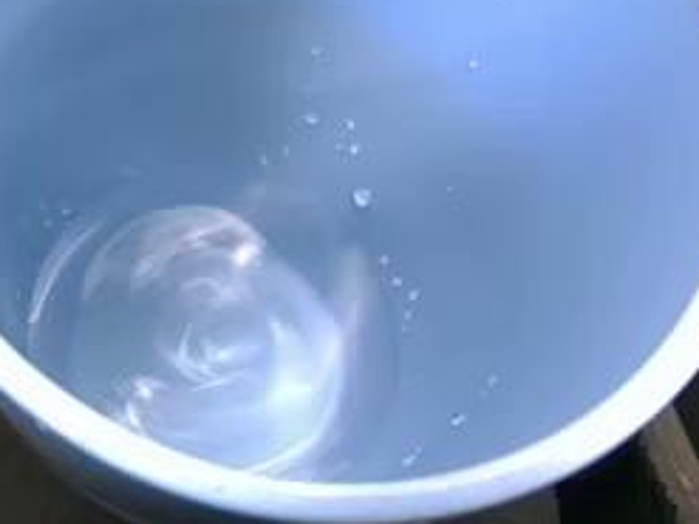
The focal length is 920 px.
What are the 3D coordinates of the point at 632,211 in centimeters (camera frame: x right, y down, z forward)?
(2.8, -0.5, 10.2)

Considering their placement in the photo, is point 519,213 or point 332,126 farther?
point 332,126

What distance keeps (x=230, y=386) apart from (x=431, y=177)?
0.050 meters

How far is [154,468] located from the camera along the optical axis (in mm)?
62

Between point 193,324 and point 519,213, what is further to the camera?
point 193,324

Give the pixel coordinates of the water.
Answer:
(219,332)

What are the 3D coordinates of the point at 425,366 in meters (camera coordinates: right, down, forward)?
(0.011, 0.016, 0.143)

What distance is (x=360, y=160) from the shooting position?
14.6 centimetres

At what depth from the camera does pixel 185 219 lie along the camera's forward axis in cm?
16.3

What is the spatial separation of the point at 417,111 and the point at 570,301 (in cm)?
3.8

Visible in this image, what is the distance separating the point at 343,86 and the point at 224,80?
18mm

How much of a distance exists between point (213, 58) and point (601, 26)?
0.056 m

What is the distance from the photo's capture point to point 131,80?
133 millimetres

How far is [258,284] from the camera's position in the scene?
0.163 meters

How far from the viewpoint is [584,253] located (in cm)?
11.0

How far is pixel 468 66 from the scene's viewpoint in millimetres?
123

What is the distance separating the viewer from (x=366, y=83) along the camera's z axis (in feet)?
0.446
